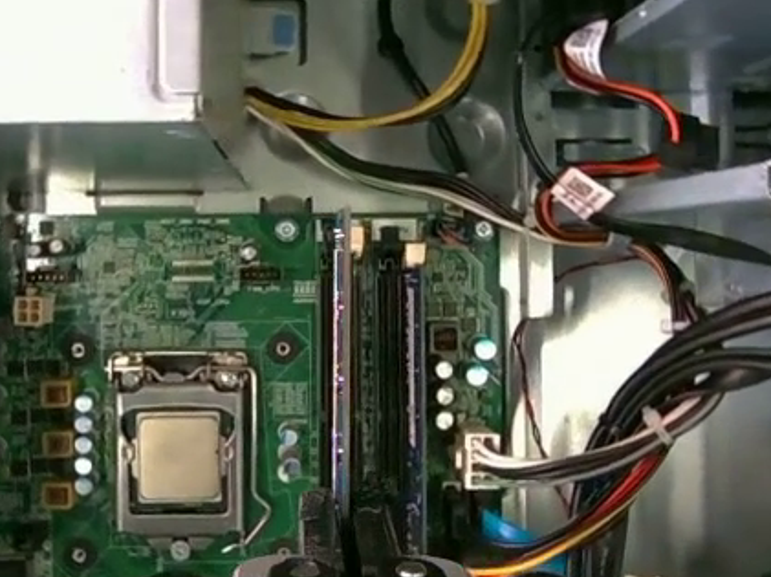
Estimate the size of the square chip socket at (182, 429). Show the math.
Real size ≈ 6.6 cm
Endpoints: (182, 352), (182, 537)
Size in pixels = 537 - 352 = 185 px
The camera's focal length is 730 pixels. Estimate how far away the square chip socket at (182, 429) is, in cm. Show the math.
Depth = focal length × real size / size in pixels = 730 × 6.6 / 185 = 26.0 cm
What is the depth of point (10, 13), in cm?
12.7
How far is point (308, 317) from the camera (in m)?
0.27
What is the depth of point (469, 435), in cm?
24.4
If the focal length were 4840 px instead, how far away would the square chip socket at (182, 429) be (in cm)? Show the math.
Depth = focal length × real size / size in pixels = 4840 × 6.6 / 185 = 172.7 cm
